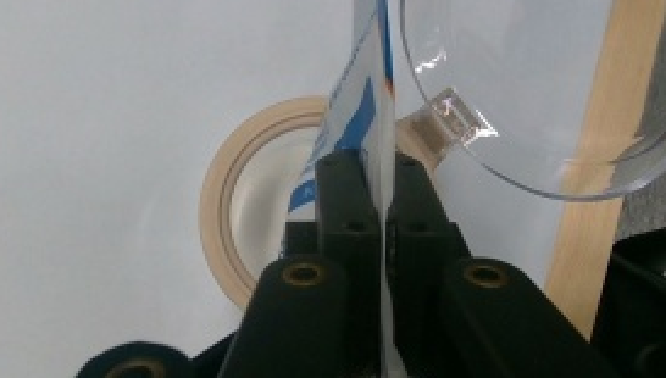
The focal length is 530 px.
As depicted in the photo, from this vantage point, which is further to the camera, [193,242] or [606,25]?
[606,25]

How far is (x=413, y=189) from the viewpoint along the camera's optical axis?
106 mm

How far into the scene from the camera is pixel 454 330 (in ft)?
0.24

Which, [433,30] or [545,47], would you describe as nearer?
[433,30]

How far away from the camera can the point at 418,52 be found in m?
0.16

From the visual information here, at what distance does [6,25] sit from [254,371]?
26.6 cm

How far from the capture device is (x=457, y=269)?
0.08 metres

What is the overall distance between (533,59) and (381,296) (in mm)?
248

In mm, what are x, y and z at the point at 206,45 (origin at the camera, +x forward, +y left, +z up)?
(269, 64, 72)

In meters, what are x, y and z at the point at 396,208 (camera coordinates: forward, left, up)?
(0.097, -0.012, -0.004)

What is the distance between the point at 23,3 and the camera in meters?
0.26

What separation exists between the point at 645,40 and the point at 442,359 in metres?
0.32

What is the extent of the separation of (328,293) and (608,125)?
283mm

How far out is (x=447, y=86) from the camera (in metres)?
0.16

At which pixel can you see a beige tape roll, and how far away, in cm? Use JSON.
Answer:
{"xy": [228, 191], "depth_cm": 16.8}

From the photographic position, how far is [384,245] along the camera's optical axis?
0.09 m

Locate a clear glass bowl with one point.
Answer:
(555,49)

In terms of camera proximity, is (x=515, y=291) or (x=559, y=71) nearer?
(x=515, y=291)

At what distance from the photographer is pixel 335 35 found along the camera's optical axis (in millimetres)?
280
